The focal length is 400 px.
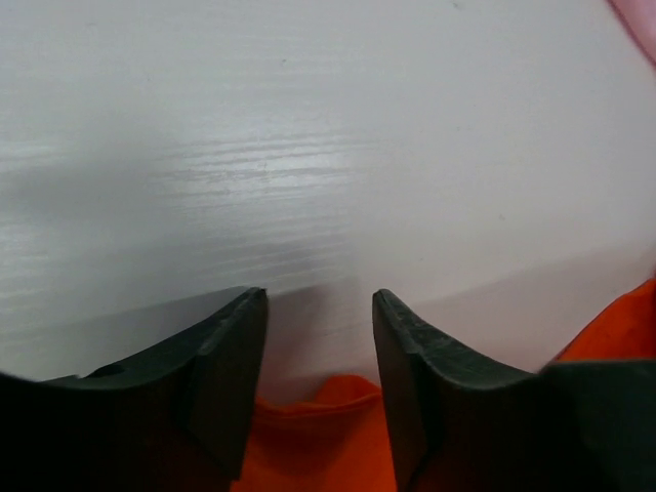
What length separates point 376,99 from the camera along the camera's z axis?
0.16 m

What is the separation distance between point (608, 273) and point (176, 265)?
274mm

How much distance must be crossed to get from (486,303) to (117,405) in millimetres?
188

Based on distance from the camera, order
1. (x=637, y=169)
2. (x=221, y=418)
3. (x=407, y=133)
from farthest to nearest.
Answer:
(x=637, y=169) → (x=407, y=133) → (x=221, y=418)

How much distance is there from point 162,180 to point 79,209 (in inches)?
0.96

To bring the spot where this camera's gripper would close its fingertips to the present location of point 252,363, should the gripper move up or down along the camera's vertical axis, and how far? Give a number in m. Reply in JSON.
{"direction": "down", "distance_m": 0.021}

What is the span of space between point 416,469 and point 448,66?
0.17 m

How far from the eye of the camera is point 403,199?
0.559 feet

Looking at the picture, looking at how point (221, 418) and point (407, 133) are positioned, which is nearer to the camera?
point (221, 418)

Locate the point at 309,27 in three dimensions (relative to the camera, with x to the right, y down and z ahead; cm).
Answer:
(-0.8, -8.1, 14.4)

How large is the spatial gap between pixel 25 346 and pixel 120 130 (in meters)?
0.07

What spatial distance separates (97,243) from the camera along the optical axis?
0.12 metres

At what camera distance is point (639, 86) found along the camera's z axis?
0.859 ft

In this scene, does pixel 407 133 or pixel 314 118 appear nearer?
pixel 314 118

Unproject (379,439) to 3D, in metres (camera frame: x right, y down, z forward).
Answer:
(0.021, 0.081, 0.172)

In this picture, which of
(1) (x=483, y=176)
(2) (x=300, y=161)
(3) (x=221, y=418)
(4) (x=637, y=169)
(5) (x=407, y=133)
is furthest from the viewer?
(4) (x=637, y=169)

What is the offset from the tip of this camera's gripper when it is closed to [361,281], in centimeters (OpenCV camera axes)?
(1.8, -0.4, 1.5)

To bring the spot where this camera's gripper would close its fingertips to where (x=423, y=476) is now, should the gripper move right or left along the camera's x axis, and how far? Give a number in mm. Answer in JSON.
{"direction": "right", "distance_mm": 24}

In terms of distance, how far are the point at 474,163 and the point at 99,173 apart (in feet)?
0.51

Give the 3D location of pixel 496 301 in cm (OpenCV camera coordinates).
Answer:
(8.7, 2.6, 21.0)

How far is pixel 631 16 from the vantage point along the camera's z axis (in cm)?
24.4

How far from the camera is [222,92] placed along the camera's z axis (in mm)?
130

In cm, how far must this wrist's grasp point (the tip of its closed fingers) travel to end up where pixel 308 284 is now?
0.6

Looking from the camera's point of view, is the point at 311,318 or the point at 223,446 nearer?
the point at 223,446

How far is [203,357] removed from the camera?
85 mm

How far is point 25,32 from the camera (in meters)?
0.10

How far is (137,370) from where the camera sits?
7.4 cm
